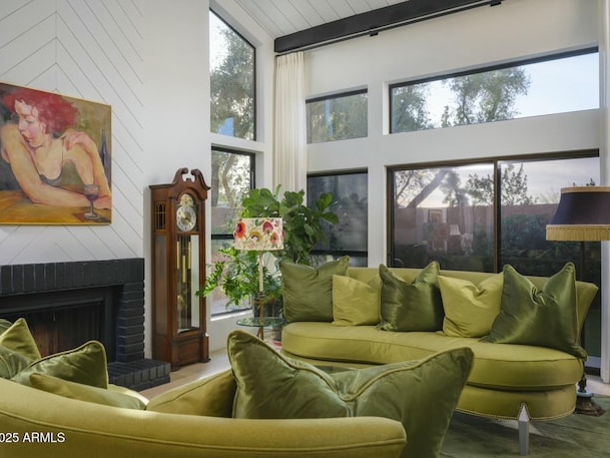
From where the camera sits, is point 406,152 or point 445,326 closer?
point 445,326

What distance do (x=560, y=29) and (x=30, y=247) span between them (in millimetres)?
4650

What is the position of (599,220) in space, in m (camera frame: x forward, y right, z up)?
(3.07, 1.90, 0.05)

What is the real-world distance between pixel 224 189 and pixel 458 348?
4474mm

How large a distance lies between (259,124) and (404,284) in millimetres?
3072

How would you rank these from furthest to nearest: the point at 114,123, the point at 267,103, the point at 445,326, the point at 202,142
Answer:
the point at 267,103 → the point at 202,142 → the point at 114,123 → the point at 445,326

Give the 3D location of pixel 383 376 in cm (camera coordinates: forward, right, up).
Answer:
(106, 17, -33)

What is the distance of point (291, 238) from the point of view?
5025 millimetres

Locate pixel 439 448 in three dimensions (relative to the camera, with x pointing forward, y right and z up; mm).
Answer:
(1024, 288, -471)

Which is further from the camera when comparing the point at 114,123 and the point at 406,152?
the point at 406,152

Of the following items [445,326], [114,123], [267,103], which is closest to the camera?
[445,326]

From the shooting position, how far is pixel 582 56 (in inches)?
163

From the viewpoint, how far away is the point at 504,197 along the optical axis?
14.8 ft

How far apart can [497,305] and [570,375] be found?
23.0 inches

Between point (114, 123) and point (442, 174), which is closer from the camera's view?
point (114, 123)

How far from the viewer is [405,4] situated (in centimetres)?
477

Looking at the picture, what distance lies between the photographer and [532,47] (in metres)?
4.27

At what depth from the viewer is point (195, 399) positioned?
3.54 feet

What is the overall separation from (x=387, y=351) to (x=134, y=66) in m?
3.20

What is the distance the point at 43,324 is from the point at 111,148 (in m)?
1.49

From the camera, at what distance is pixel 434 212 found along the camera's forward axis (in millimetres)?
4929

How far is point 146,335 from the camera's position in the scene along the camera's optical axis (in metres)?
4.29

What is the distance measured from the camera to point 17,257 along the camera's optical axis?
3422mm
